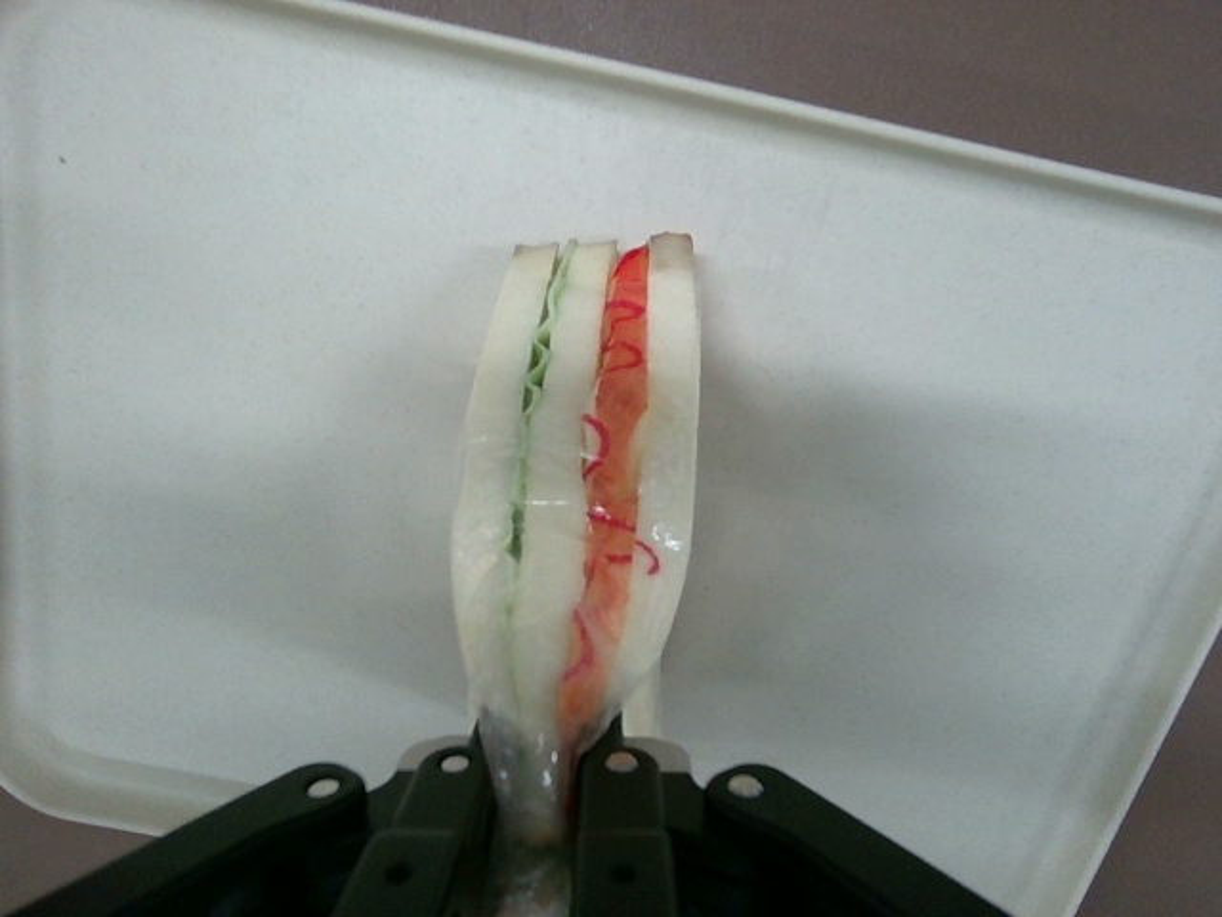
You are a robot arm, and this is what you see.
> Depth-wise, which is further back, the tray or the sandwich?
The tray
